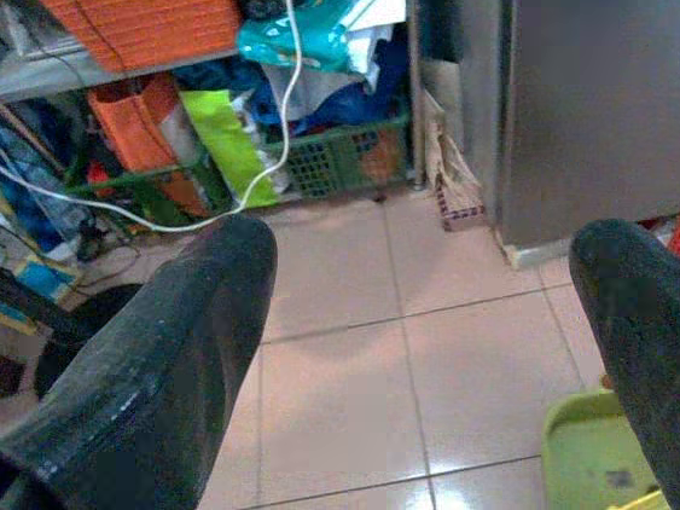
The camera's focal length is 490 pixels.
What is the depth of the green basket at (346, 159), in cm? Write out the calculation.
Physical span ≈ 25.3 cm
Edge pixels: (292, 178), (405, 140)
Span in pixels = √((405 - 292)² + (178 - 140)²) = 119 px
Distance = focal length × physical span / span in pixels = 490 × 25.3 / 119 = 104.2 cm
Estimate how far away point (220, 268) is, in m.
0.077
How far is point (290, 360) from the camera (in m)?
0.961
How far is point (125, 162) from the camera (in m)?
0.962
